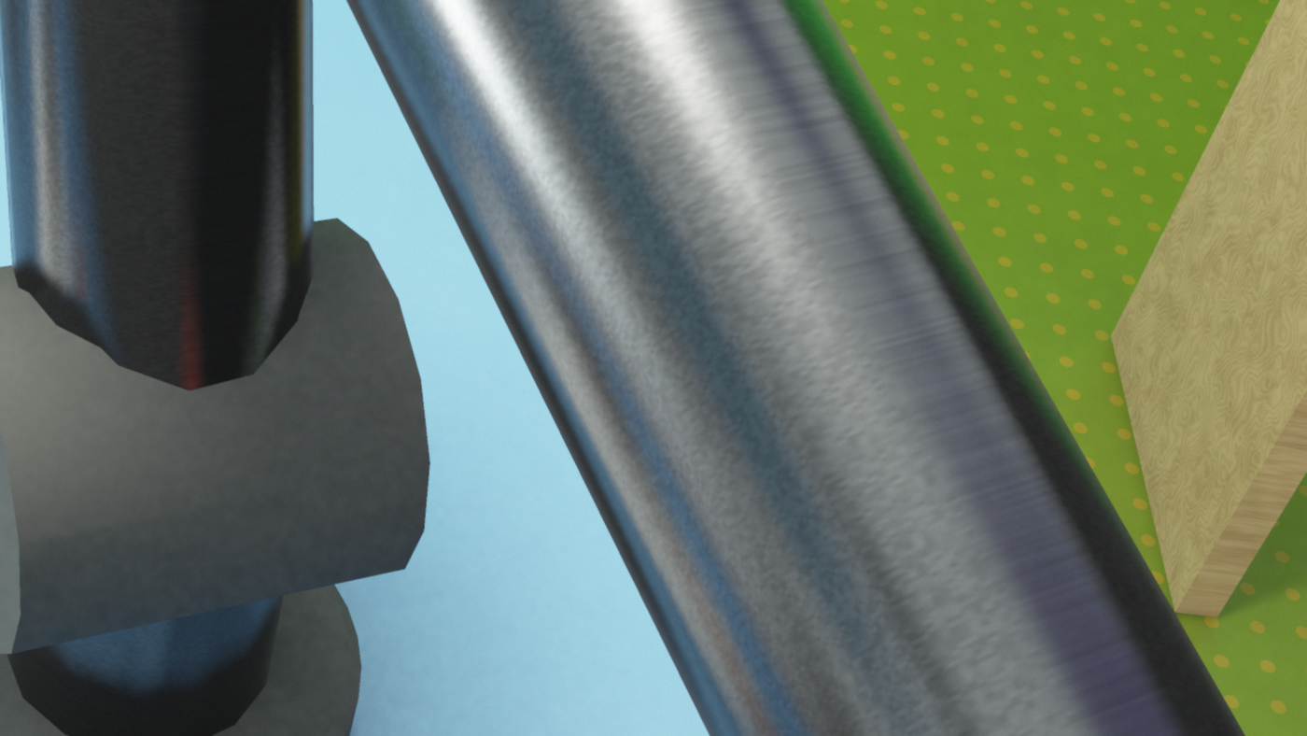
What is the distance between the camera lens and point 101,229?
0.624 m

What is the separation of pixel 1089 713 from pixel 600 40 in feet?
0.455

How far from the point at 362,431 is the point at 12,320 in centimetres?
9.4

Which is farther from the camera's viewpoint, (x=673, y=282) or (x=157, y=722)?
(x=157, y=722)

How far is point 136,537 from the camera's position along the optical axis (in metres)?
0.642

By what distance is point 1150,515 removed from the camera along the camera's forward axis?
6.862 ft

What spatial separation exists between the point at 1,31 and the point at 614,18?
0.252 metres

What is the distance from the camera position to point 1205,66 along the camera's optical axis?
2565mm

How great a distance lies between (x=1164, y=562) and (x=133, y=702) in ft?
4.756

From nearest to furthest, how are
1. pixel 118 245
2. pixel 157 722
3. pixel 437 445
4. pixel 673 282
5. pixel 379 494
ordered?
pixel 673 282 < pixel 118 245 < pixel 379 494 < pixel 157 722 < pixel 437 445

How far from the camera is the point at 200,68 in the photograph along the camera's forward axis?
23.98 inches

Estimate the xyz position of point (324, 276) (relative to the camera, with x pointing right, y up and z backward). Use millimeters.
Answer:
(-89, 25, -676)

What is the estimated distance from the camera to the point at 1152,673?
39.1 centimetres

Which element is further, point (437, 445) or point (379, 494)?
point (437, 445)

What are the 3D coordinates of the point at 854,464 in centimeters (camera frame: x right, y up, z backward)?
(3.2, -1.5, -39.7)

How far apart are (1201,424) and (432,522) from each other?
125.6 cm

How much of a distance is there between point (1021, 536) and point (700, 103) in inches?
3.57

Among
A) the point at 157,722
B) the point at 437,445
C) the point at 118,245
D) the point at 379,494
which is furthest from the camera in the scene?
the point at 437,445

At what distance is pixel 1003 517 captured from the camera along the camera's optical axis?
396 mm

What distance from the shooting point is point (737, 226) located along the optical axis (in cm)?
41.3

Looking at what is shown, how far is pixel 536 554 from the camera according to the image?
86.6 cm

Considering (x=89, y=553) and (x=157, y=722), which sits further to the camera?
(x=157, y=722)

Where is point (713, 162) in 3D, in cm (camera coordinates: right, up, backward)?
(1.0, 3.4, -41.7)
